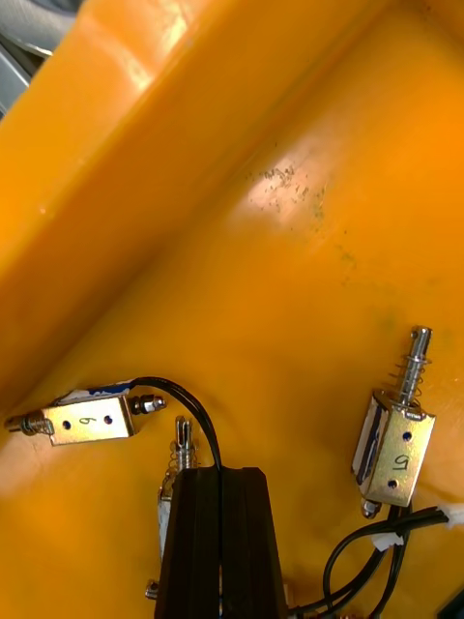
1. From the spot at pixel (26,38), how far is the spot at pixel (122,266)? Answer in cm.
5.9 centimeters
2. Report the depth value at the spot at pixel (101,316). Answer in cm.
12.9 centimeters
3. Can you tell how far the spot at pixel (26,38) is from the camera? Answer in cm.
9.1 centimeters
4. depth of the spot at pixel (74,129)
Answer in cm.
5.6 centimeters
5. Please verify whether the lens is less than 5 centimeters from the spot at pixel (122,266). True or false?
False
6. Please tell me the depth of the spot at pixel (319,483) as seen from the camera. Answer in cm.
12.9 centimeters
7. Could you estimate how far the spot at pixel (206,357) is from the camera? Answer in cm.
12.7 centimeters
8. What distance is there between the spot at pixel (289,511) and the spot at pixel (101,316)? Answer in cm.
9.4 centimeters
